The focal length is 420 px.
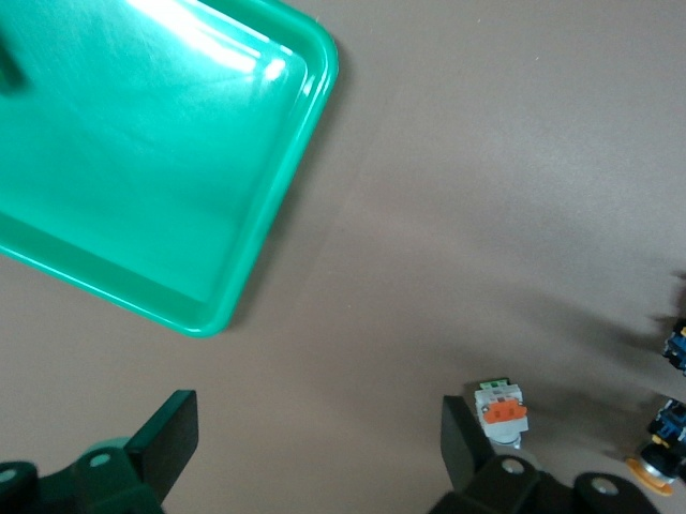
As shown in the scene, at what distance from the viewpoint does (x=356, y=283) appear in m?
0.34

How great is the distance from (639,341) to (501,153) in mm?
206

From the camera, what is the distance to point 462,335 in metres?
0.36

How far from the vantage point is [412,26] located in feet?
0.91

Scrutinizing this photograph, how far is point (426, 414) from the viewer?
38.7 cm

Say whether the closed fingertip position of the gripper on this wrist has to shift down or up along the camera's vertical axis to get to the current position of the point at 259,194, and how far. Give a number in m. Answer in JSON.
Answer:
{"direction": "up", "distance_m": 0.113}

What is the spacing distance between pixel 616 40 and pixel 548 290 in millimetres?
184

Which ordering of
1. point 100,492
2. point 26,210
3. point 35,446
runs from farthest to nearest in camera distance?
point 35,446
point 26,210
point 100,492

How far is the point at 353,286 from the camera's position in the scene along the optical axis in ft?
1.13

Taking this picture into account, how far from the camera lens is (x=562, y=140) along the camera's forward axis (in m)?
0.30

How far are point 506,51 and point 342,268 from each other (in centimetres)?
19.5

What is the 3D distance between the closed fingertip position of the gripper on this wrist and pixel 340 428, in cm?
25.1

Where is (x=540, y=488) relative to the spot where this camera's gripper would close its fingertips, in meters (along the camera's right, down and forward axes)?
(0.057, -0.007, -0.065)

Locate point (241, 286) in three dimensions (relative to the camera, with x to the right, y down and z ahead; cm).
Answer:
(-8.1, 1.9, 32.1)

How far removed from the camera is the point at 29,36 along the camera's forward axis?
291 millimetres

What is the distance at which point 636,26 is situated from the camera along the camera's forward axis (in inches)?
10.74

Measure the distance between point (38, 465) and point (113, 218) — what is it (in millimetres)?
292

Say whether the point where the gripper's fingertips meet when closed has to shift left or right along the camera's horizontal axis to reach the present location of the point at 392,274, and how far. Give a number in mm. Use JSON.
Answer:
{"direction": "right", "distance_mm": 48}

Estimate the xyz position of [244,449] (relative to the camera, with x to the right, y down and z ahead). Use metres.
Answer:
(-0.100, 0.186, 0.409)

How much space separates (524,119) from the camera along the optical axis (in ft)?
0.97

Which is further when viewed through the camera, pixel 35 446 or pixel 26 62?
pixel 35 446

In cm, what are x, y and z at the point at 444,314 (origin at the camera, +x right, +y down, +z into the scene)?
(8.2, 4.4, 35.0)

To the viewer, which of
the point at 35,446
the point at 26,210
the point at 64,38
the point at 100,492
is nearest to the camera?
the point at 100,492

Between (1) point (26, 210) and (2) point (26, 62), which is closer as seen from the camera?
(2) point (26, 62)

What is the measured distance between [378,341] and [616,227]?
0.21 m

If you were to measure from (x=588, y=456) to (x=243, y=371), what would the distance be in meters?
0.34
